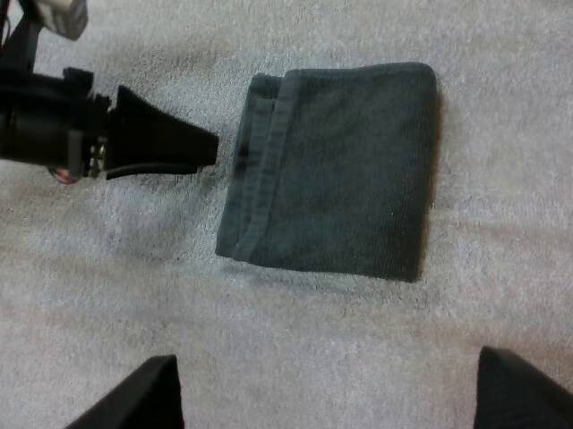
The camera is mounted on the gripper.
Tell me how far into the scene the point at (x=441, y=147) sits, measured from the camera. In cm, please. 35.7
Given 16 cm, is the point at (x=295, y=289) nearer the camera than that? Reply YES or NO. NO
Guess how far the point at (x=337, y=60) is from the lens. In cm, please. 40.1
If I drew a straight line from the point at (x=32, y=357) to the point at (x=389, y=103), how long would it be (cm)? 33.4
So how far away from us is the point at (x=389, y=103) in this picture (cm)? 36.2
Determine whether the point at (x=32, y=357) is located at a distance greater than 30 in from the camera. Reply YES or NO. NO
